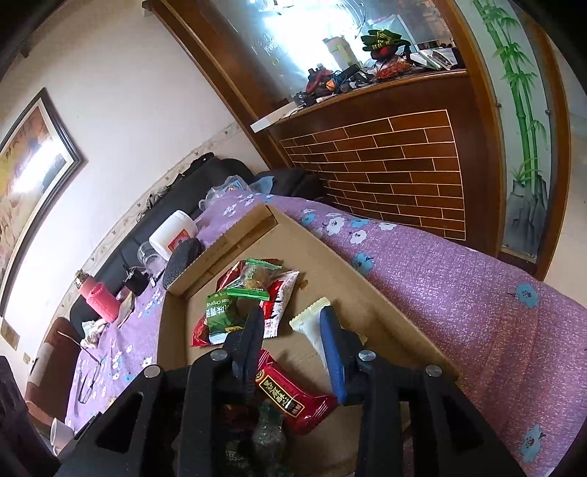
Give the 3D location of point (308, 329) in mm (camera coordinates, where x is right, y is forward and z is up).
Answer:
(13, 151, -53)

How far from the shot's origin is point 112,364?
31.0 centimetres

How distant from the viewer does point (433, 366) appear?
0.065 m

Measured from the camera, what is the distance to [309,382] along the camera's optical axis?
0.140m

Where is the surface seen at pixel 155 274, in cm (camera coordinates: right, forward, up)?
(-35.7, 52.1, -5.5)

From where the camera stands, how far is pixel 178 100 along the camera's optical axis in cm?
129.6

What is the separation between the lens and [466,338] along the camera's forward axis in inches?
3.87

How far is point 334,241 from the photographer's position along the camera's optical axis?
0.742 feet

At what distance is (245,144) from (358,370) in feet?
6.185

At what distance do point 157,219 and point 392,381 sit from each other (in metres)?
1.601

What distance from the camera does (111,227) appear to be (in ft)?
4.290

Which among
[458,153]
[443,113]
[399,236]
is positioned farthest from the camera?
[458,153]

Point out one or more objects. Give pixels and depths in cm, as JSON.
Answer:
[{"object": "cream white sachet", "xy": [312, 326], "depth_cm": 15.0}]

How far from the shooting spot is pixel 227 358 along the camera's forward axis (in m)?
0.077

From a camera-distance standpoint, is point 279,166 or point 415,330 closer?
point 415,330

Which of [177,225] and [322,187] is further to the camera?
[322,187]

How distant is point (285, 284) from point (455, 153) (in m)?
0.679

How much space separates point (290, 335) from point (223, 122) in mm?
1854
